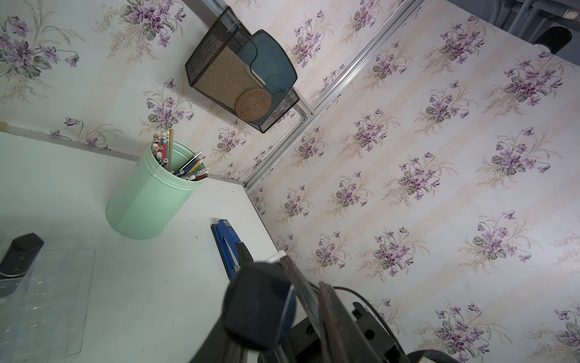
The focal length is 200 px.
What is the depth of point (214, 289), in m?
0.43
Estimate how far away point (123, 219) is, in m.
0.35
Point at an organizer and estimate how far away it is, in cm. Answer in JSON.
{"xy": [238, 66], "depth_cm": 43.6}
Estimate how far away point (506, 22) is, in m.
0.60
